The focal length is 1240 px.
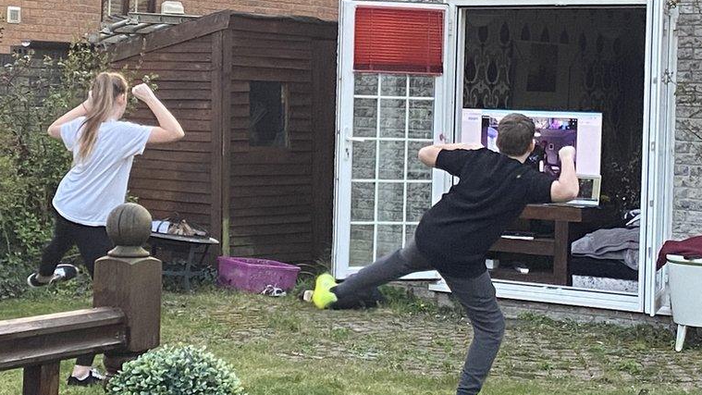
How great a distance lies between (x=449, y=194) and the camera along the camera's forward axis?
612 cm

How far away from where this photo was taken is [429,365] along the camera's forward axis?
26.1 feet

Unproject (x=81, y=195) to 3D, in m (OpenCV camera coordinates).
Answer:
(-1.45, -0.01, 6.66)

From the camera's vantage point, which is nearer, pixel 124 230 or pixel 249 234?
pixel 124 230

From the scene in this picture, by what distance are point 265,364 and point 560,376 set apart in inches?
72.6

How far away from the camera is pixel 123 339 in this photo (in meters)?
4.21

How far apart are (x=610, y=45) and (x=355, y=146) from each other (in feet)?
13.8

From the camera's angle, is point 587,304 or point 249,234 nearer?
point 587,304

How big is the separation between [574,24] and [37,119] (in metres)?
5.73

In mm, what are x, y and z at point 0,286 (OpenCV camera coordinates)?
(-2826, 716, 9946)

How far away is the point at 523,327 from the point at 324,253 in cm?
301

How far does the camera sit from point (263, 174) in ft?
38.4

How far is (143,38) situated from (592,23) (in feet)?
15.6

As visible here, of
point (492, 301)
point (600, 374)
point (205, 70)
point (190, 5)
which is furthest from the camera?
point (190, 5)

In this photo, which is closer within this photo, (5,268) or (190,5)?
(5,268)

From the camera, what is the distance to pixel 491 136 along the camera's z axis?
1058 cm

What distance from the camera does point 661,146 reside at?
913 centimetres

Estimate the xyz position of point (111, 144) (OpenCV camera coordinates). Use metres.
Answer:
(-1.29, -0.28, 6.63)

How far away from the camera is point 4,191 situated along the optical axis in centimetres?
996

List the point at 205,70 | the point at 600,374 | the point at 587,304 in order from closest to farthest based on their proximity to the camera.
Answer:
the point at 600,374
the point at 587,304
the point at 205,70

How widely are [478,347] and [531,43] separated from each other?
23.9ft

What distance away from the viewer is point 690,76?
939 cm

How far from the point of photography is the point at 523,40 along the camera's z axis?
42.2 feet
